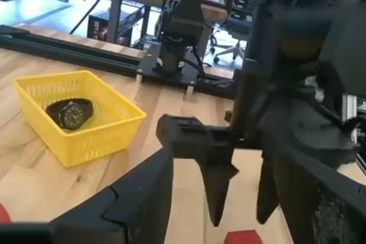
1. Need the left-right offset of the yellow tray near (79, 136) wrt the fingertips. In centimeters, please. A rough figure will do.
Left by 14 centimeters
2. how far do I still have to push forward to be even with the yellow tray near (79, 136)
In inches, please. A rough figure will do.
8 inches
